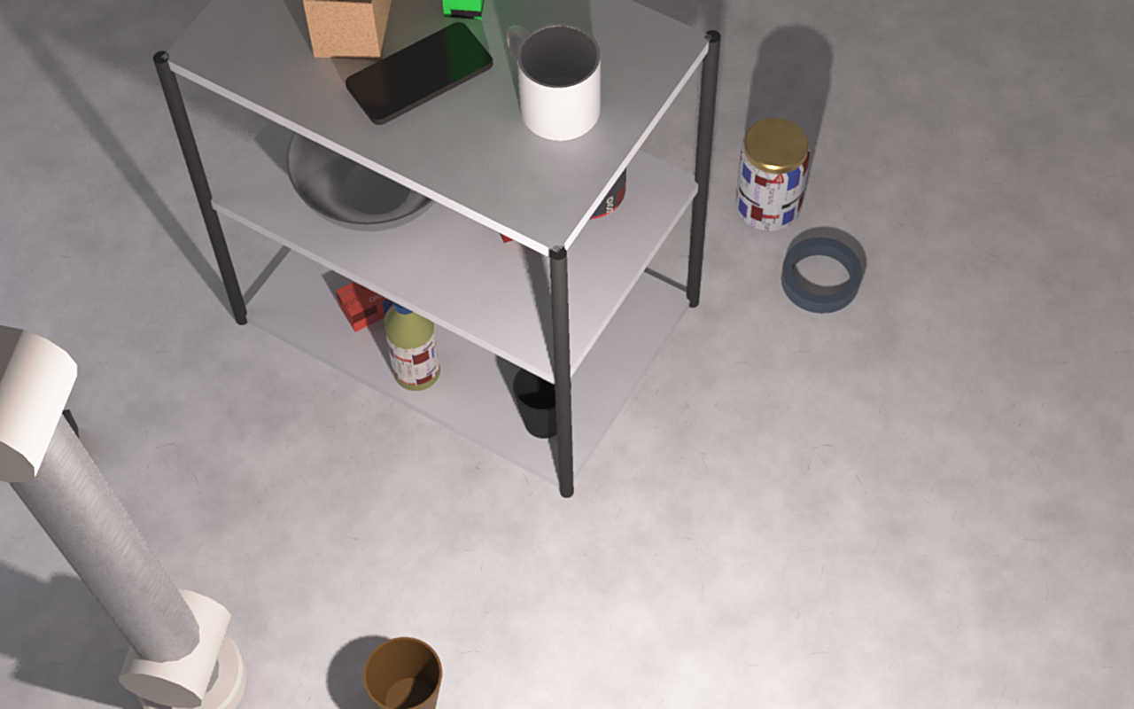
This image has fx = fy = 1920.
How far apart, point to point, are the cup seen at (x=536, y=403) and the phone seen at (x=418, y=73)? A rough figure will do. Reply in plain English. They're about 0.5 meters apart.
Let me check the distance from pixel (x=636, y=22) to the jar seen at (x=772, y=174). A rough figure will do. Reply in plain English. approx 0.4 meters
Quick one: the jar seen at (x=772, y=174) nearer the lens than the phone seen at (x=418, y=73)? nope
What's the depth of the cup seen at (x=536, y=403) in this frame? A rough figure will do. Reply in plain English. 2.3 meters, roughly.
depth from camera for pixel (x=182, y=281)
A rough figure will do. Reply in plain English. 2.5 meters or so.
